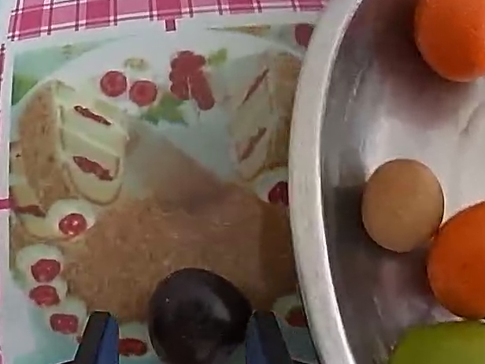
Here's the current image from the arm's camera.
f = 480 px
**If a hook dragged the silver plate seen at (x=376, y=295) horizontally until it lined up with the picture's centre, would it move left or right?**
left

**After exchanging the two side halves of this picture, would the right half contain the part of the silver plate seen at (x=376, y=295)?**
no

